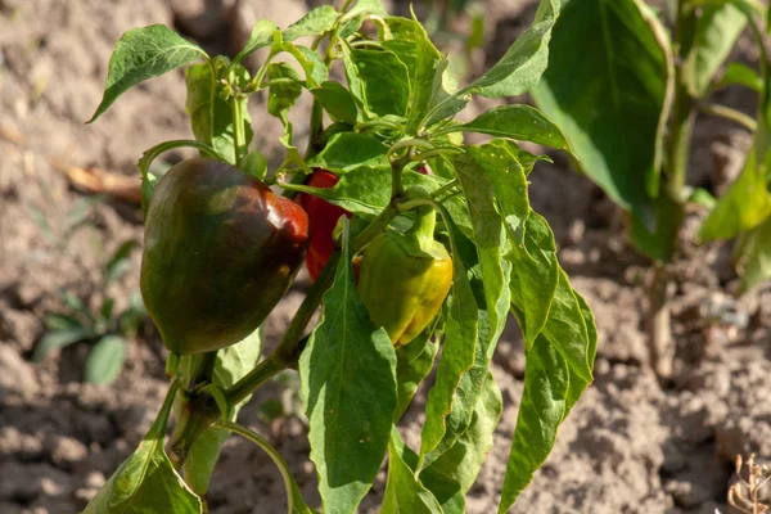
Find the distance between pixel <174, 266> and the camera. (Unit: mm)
751
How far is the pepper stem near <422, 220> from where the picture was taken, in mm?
731
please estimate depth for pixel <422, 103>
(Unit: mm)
719
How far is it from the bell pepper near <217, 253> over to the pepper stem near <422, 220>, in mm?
93
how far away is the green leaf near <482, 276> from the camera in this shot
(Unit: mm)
700
